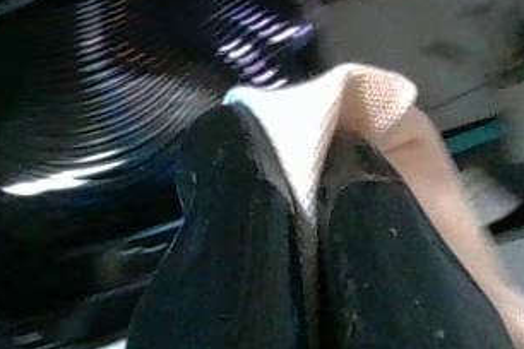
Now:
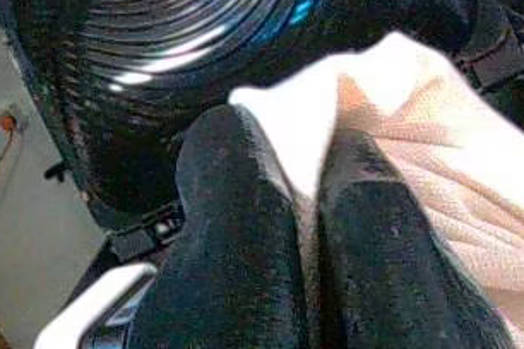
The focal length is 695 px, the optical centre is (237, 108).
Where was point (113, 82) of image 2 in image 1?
[14, 187]
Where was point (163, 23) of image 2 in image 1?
[78, 147]
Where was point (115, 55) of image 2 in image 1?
[22, 161]
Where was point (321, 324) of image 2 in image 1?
on the gripper
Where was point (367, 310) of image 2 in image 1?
on the gripper
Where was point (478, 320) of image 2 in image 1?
on the gripper
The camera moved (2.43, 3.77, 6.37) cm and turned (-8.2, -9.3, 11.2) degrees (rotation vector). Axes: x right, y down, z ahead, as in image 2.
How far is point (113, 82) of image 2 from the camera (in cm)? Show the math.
Match in image 1: (14, 187)
Lens distortion: small
Without the rotation = (14, 187) rotated by (8.2, 9.3, -11.2) degrees = (143, 116)
Shift in y = 116 - 82 = 34 px
Pixels from centre = 116 - 108 = 8 px
Depth = (focal length × move down - pixels from centre × move ahead) / shift = (695 × 3.77 - 8 × 6.37) / 34 = (2620.15 - 50.96) / 34 = 2569.19 / 34 = 75.6 cm
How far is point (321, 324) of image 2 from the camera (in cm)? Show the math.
Match in image 1: it moves with the camera, so can't triangulate
Estimated depth ≈ 6.9 cm
